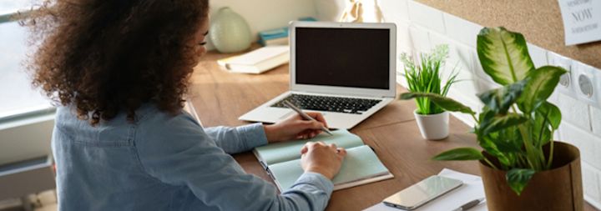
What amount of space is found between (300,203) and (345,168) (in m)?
0.23

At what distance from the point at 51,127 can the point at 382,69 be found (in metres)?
1.51

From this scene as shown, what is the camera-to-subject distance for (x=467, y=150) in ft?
3.72

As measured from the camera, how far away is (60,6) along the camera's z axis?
132cm

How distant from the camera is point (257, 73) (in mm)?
2389

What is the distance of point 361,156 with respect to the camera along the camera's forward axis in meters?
1.60

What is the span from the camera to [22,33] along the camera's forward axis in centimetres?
283

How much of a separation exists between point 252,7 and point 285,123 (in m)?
1.15

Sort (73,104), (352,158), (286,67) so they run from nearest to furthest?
(73,104), (352,158), (286,67)

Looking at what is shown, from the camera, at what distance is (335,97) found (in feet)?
6.63

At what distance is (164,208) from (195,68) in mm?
1198

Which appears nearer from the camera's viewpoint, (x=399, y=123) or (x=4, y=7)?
(x=399, y=123)

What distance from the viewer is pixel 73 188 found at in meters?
1.39

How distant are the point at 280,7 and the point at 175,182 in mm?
1664

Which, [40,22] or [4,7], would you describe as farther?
[4,7]

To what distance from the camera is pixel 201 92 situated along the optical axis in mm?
2236

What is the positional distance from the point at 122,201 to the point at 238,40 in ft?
4.56

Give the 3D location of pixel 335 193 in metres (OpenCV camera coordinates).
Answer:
(0.07, 0.18, 1.47)

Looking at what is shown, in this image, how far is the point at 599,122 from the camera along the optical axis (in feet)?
4.35

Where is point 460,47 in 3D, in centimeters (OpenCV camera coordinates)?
(39, -14, 178)

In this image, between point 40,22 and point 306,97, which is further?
point 306,97

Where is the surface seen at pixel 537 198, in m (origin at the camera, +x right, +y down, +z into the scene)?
(0.35, 0.14, 1.08)

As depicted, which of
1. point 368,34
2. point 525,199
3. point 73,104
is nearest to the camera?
point 525,199
